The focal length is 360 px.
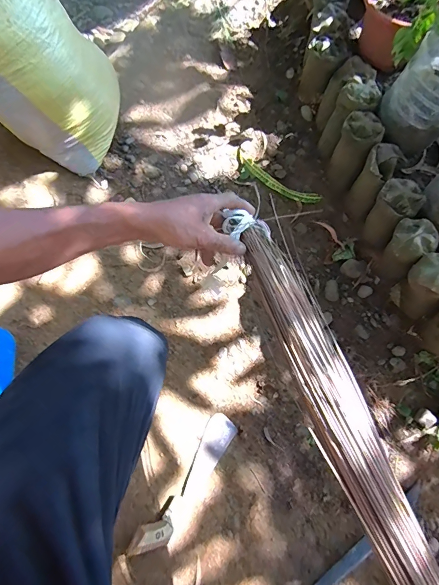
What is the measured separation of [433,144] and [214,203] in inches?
27.15

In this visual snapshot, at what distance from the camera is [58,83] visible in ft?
2.348

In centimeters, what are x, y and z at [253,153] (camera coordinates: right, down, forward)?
(9.0, -36.8, 95.5)

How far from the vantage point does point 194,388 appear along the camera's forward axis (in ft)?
2.523

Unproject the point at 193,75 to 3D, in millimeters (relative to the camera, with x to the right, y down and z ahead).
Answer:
(-72, -603, 1003)

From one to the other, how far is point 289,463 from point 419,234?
0.533 m

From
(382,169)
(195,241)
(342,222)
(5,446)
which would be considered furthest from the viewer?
(342,222)

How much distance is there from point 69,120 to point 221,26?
58.8 cm

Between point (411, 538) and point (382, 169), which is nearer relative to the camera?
point (411, 538)

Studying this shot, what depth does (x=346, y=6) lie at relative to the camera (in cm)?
87.9

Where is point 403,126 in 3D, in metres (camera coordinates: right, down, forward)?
(0.395, -0.355, 0.775)

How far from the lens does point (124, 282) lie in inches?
32.35

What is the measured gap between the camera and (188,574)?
63.9 centimetres

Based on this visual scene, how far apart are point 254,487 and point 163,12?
51.55 inches

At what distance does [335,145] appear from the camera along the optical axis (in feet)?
2.929

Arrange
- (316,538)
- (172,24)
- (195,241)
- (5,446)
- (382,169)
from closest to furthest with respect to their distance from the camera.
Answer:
(5,446) → (195,241) → (316,538) → (382,169) → (172,24)

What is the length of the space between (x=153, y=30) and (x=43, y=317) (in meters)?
0.879

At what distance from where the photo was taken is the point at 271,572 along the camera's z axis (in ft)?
2.181

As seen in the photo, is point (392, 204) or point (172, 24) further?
point (172, 24)

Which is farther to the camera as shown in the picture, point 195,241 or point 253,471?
point 253,471

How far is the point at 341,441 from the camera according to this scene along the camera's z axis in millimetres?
393

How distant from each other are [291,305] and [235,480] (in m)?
0.447

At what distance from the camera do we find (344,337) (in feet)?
2.740
